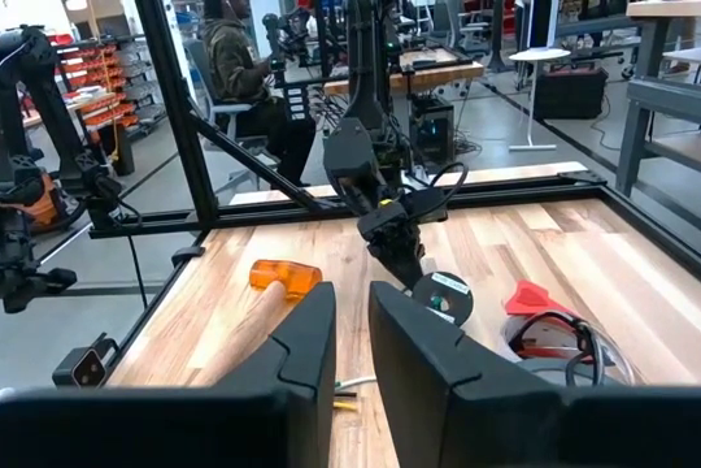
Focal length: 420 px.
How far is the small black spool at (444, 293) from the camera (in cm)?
46.9
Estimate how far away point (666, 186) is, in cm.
238.5
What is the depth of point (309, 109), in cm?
235.6
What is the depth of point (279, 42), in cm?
254.6
